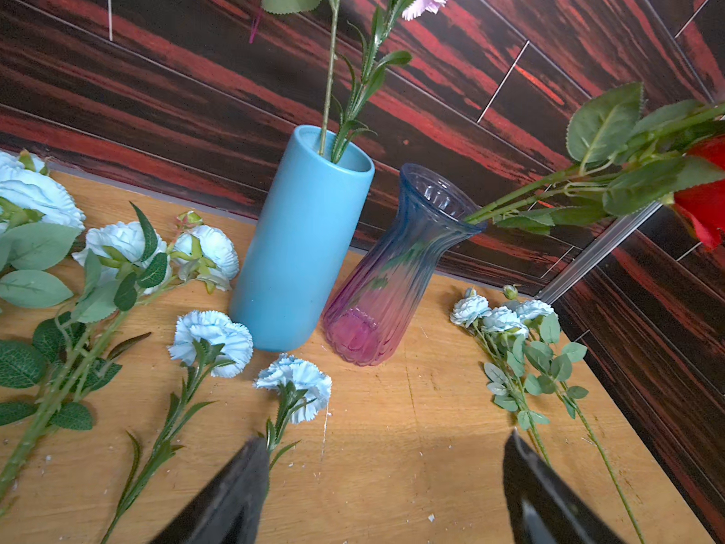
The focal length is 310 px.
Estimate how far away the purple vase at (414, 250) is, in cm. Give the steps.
Real span ~ 22.7 cm
Endpoints: (353, 362), (451, 183)
Span in pixels = sqrt((451 - 353)**2 + (362 - 183)**2) = 204 px
Depth = focal length * real span / span in pixels = 310 * 22.7 / 204 = 34.5 cm
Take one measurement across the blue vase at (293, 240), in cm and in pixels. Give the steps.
Real span ~ 8.1 cm
Endpoints: (257, 226), (343, 259)
Span in pixels = sqrt((343 - 257)**2 + (259 - 226)**2) = 92 px
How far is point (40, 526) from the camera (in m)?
0.19
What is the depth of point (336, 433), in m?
0.32
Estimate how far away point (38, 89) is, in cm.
33.3
